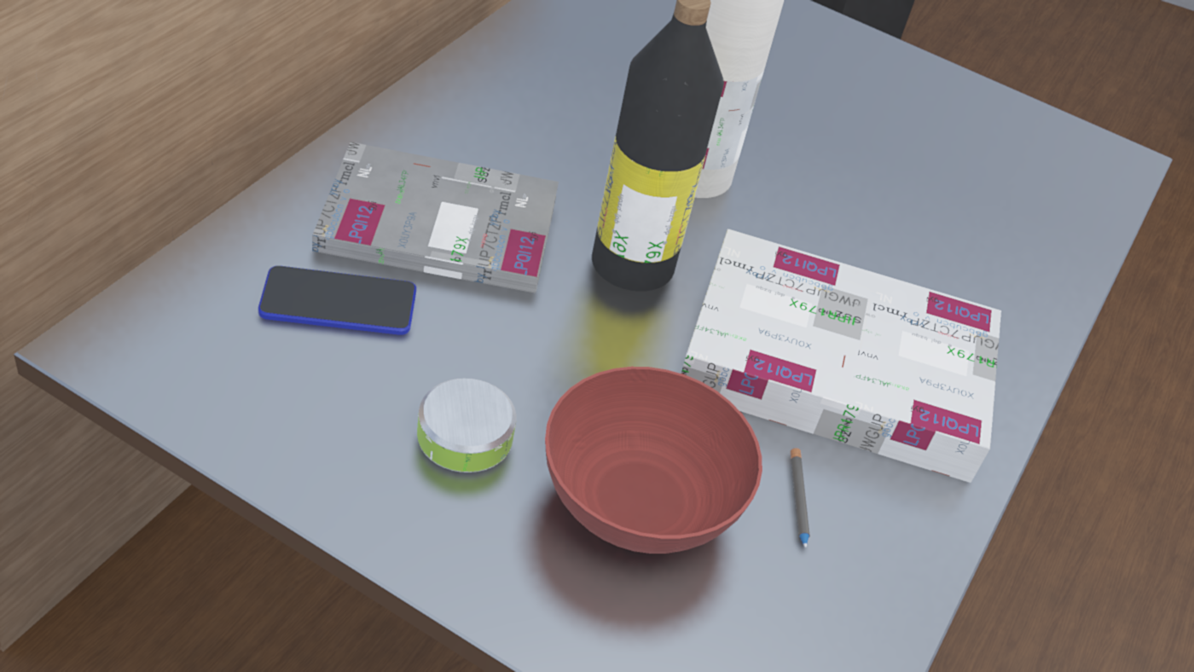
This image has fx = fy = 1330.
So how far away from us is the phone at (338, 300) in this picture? 4.1 ft.
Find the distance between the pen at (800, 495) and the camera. 3.9 ft.
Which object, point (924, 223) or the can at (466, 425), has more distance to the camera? Point (924, 223).
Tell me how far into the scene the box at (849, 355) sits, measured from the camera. 4.1 ft.
